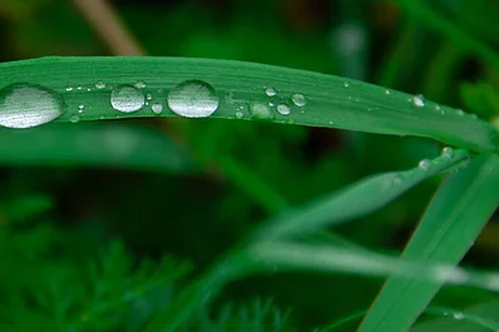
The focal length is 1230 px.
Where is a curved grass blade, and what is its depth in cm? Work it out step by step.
Position in the image: (355, 198)
Opposite edges: (257, 238), (468, 155)
Span in the image = √((468 − 257)² + (238 − 155)²) = 227 px
True span ≈ 1.6 cm
Distance from the camera = focal length × true span / span in the image = 1230 × 1.6 / 227 = 8.7 cm
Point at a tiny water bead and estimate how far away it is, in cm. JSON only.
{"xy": [26, 105], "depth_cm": 9.1}
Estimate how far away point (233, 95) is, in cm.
9.2
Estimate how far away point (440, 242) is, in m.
0.091
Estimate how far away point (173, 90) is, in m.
0.091
